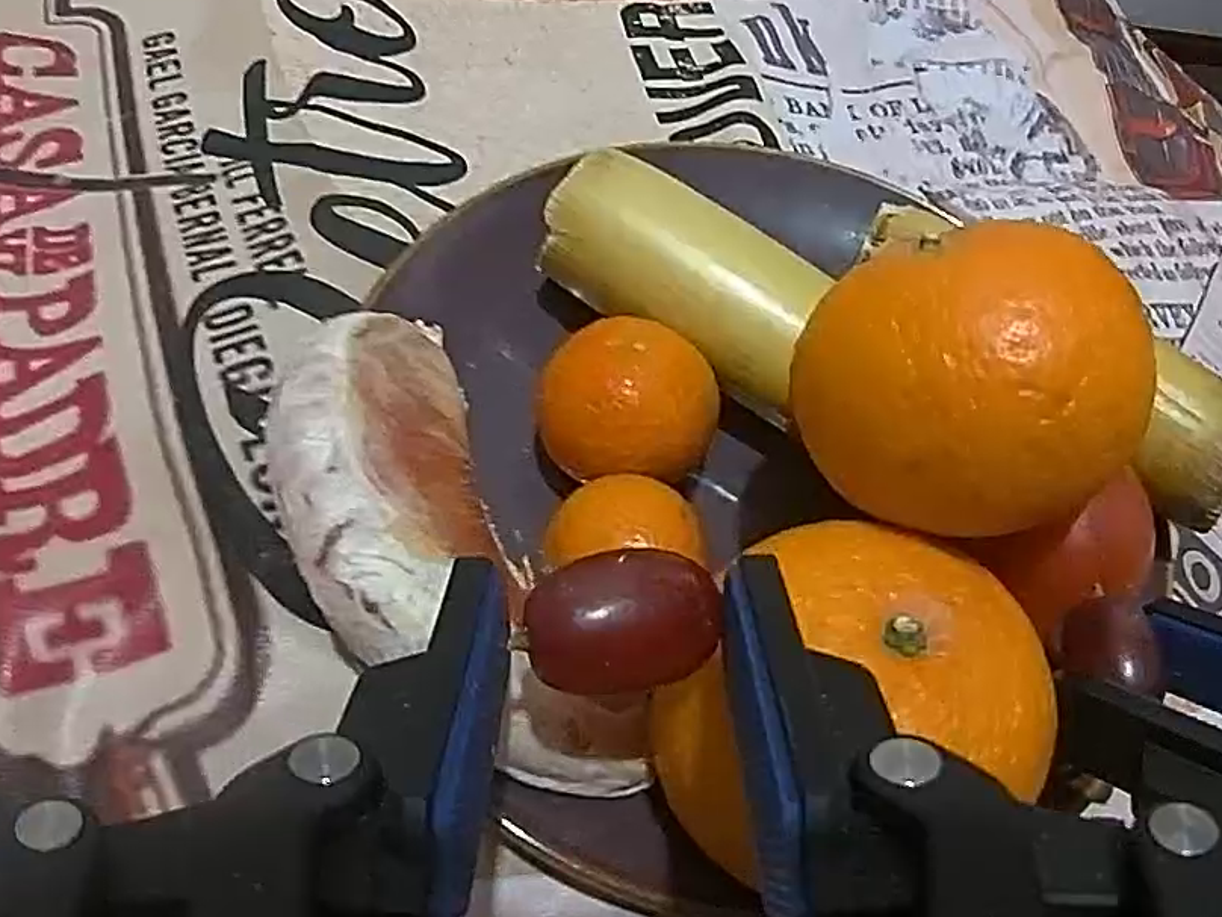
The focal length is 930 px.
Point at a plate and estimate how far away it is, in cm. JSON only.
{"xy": [474, 283], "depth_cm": 21.7}
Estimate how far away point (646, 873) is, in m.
0.138
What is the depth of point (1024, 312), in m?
0.132
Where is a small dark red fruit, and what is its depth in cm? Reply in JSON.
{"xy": [634, 618], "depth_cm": 11.6}
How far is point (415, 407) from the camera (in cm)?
17.4
